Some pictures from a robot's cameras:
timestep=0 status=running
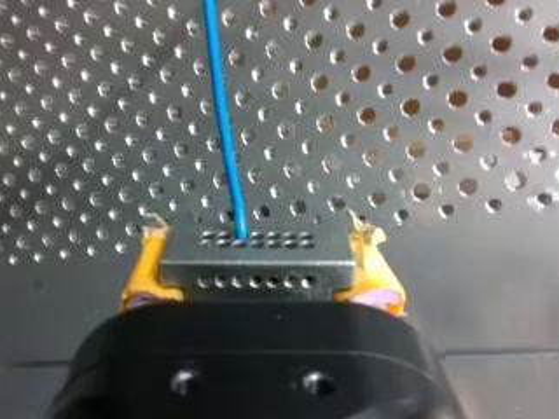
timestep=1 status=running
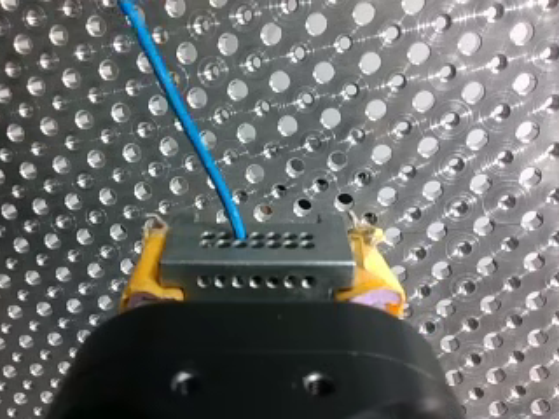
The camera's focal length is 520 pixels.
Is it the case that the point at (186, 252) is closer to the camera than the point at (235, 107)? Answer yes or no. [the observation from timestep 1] yes
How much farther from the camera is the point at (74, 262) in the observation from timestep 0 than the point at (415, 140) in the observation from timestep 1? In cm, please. 10.3cm
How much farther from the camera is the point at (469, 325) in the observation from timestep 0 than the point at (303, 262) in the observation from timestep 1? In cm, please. 16.1cm
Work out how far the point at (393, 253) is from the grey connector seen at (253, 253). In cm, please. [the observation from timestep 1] 15.1cm
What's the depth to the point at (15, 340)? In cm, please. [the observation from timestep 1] 31.0cm
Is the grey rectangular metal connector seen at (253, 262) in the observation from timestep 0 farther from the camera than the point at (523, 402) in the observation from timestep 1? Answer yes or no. no
